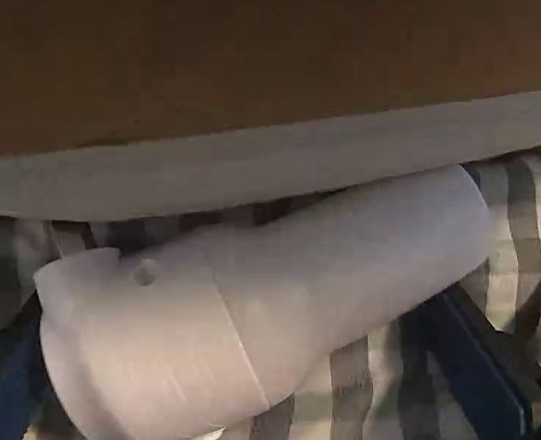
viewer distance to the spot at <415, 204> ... 9 centimetres
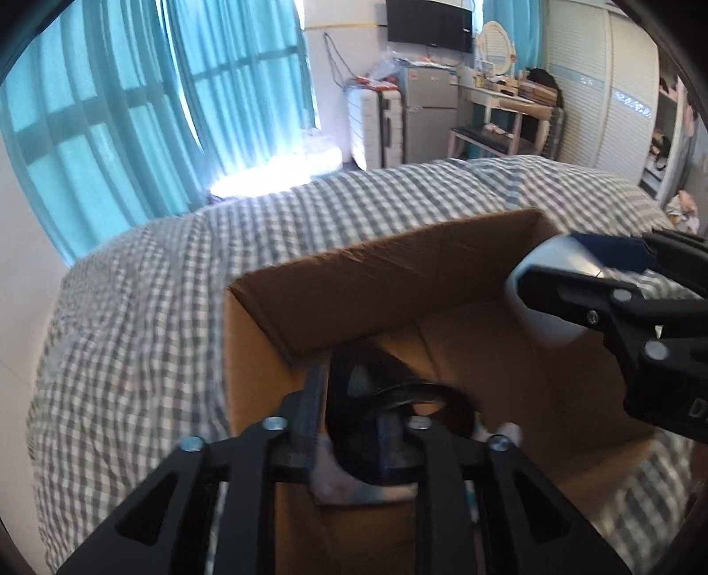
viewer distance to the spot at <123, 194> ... 74 centimetres
